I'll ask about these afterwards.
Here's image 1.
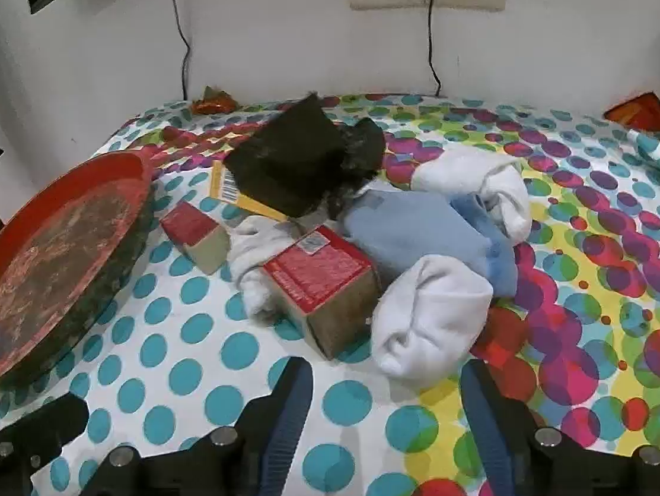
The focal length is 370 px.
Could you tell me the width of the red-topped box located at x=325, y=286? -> Just about 4.4 centimetres.
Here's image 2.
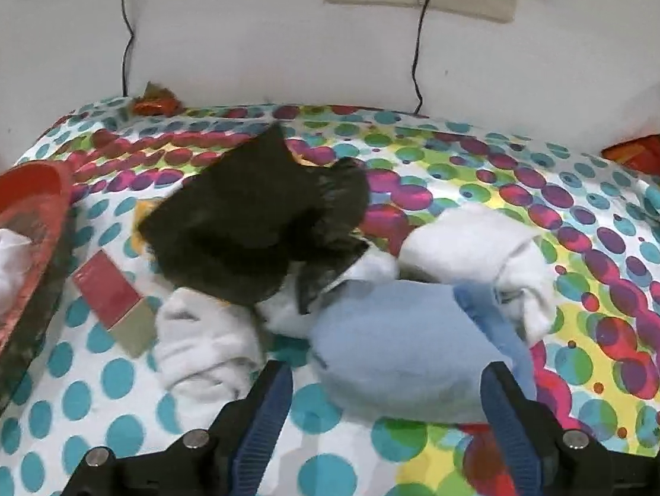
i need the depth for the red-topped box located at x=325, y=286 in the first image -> It's about 16.6 centimetres away.
